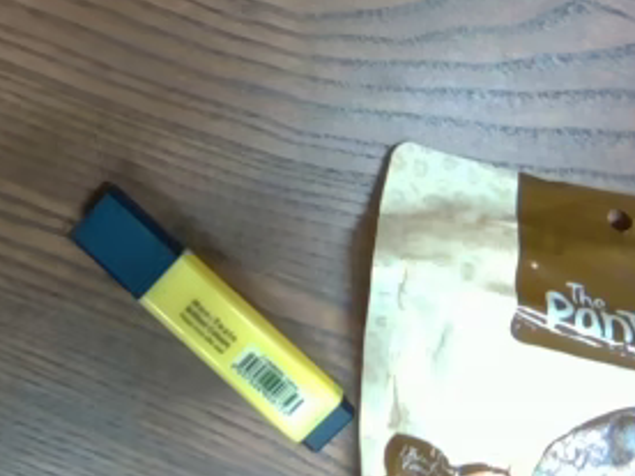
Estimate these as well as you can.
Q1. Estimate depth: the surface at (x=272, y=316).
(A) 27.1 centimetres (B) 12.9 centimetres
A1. (A)

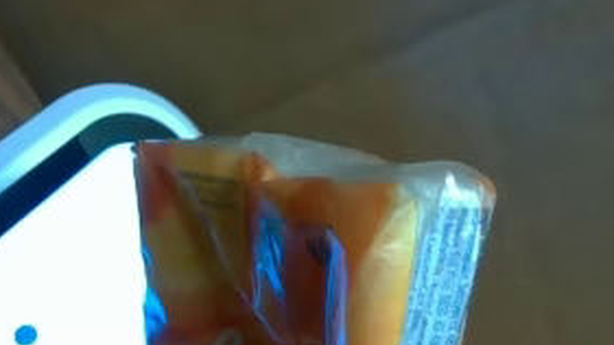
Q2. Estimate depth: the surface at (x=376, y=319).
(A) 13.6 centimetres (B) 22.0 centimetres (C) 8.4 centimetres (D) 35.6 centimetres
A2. (C)

